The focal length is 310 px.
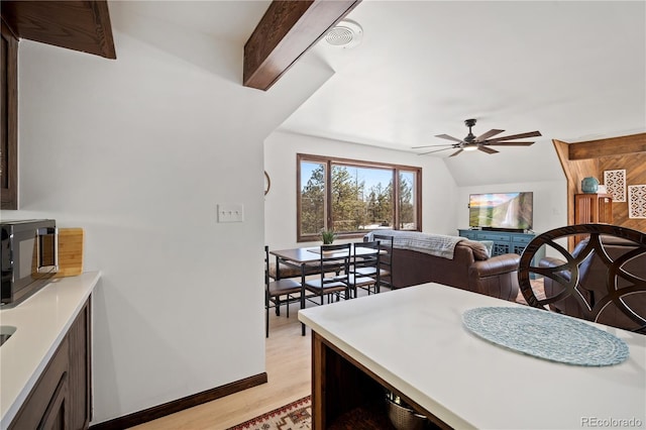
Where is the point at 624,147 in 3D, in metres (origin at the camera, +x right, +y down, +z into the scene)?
(4.79, -1.07, 4.93)

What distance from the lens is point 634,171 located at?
634cm

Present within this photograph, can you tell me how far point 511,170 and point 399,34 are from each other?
17.2ft

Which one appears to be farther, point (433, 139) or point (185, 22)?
point (433, 139)

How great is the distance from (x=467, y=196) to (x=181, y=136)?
6.79 meters

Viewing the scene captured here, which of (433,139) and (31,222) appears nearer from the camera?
(31,222)

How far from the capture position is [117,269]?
5.58 feet

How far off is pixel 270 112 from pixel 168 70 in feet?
2.09

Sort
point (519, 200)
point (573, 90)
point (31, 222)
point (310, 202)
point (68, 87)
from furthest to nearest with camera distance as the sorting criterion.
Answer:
1. point (519, 200)
2. point (310, 202)
3. point (573, 90)
4. point (68, 87)
5. point (31, 222)

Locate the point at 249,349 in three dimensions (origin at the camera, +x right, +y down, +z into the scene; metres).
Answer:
(-0.50, 0.92, 2.11)

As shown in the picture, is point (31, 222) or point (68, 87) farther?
point (68, 87)

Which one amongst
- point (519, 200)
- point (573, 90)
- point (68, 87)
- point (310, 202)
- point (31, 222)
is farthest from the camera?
point (519, 200)

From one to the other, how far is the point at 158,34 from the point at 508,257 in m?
3.90

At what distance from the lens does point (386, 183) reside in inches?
243

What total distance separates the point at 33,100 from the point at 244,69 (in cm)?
108

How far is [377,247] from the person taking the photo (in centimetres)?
373

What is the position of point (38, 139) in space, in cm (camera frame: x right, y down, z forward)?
(-140, -37, 152)

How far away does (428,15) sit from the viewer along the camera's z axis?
6.09 feet

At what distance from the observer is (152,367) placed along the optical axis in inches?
71.2

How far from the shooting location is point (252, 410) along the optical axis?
187 centimetres

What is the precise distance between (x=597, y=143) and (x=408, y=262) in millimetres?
4124

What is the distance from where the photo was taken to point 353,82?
287 centimetres

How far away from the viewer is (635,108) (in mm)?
3598
